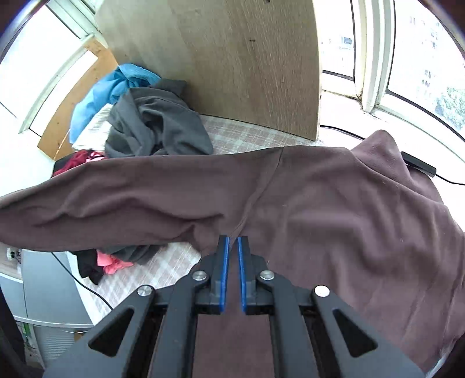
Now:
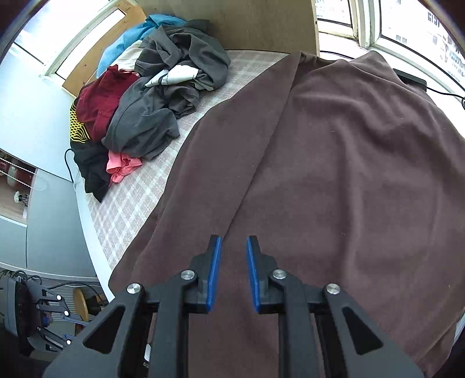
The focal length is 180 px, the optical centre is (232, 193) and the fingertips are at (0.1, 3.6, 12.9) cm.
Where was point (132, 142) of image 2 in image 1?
[119, 251]
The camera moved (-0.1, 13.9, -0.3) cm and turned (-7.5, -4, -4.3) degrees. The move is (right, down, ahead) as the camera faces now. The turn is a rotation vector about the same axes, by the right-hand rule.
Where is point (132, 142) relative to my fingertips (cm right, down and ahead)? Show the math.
In image 1: (119, 251)
Lens distortion: too large to triangulate
Estimated depth ≈ 26.8 cm
Right of the camera ≈ -17.5 cm
Down from the camera ≈ -8.9 cm
Offset = (right, down, depth) - fingertips = (-17.5, -8.9, 26.8) - (0.1, 3.6, 12.9) = (-17.6, -12.5, 13.9) cm
Between the fingers? no
